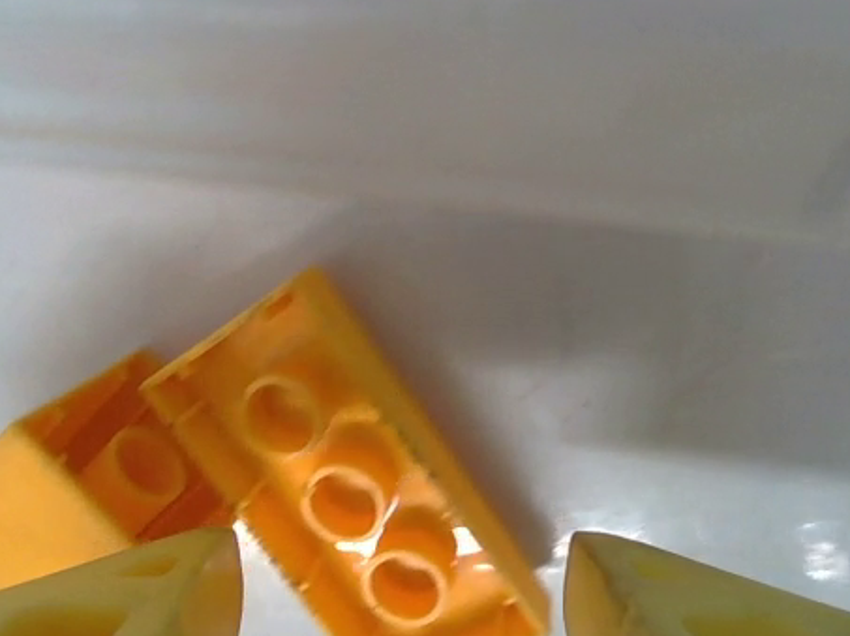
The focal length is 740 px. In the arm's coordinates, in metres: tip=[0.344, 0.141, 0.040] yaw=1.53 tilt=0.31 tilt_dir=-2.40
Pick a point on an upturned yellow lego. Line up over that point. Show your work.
Upturned yellow lego: at (351, 499)
Spot straight below the gripper: (431, 493)
Offset right in the picture ~ -0.012 m
Offset up in the picture ~ -0.001 m
Picture right, in the arm's axes = (cos(yaw), sin(yaw)) = (cos(1.53), sin(1.53)) = (0.041, 0.999)
Picture up, in the arm's axes = (-sin(yaw), cos(yaw)) = (-0.999, 0.041)
Move = offset right * picture right + offset up * picture up = -0.012 * (0.041, 0.999) + (-0.001) * (-0.999, 0.041) = (0.001, -0.012) m
Goal = tip + move = (0.344, 0.141) + (0.001, -0.012) = (0.345, 0.129) m
Length of the move = sqrt(0.001**2 + (-0.012)**2) = 0.012 m
Lined up already (within 0.02 m)? 0.012 < 0.02, so yes
